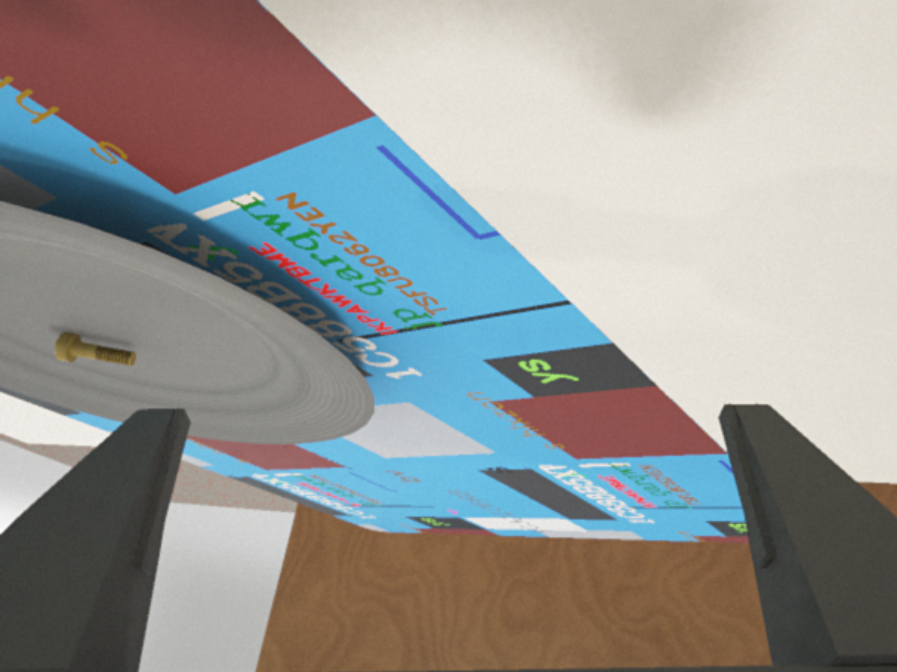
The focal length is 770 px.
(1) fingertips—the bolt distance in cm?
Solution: roughly 22.3 centimeters
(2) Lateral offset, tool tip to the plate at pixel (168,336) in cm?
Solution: 11.0 centimeters left
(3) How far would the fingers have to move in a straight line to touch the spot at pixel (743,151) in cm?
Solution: roughly 7.9 centimeters
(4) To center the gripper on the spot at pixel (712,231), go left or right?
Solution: right
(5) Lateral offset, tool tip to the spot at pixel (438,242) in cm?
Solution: 0.5 centimeters left
